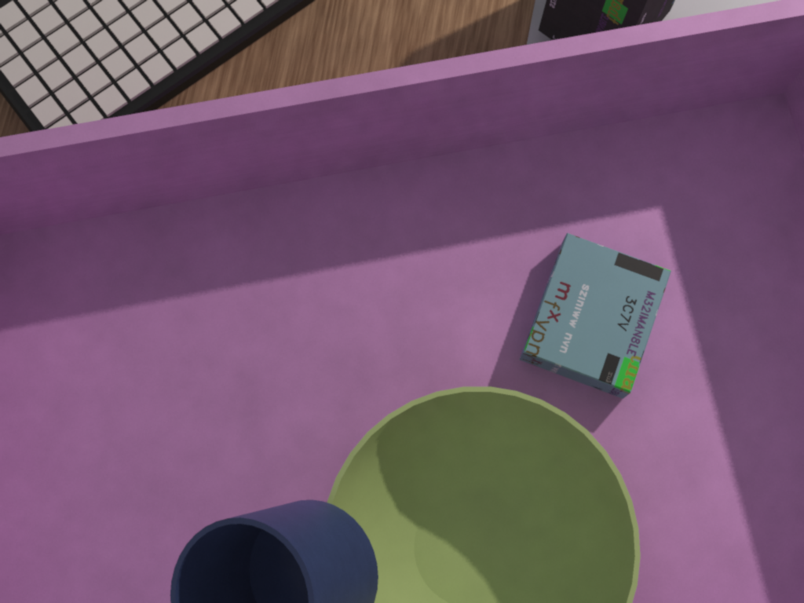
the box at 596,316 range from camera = 68.6 cm
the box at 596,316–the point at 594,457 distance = 9.9 cm
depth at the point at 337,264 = 71.8 cm
